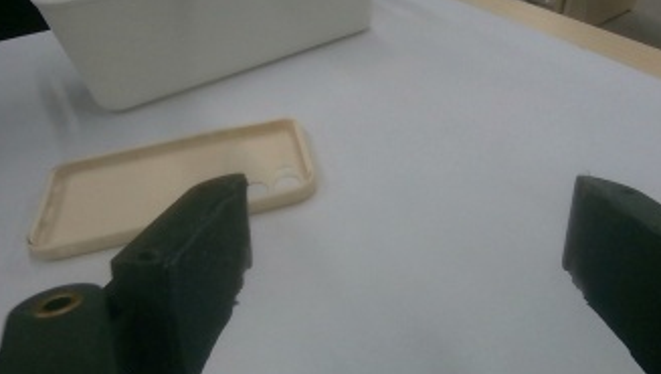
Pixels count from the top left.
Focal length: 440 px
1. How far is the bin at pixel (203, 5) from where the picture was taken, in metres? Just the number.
0.343
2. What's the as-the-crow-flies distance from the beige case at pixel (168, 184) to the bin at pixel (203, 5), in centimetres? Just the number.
14.5
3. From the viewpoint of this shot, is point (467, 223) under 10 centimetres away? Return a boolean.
false
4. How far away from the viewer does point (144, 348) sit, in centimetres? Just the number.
7.0
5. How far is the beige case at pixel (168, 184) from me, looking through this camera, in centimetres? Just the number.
30.1
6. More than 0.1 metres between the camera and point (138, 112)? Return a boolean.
true
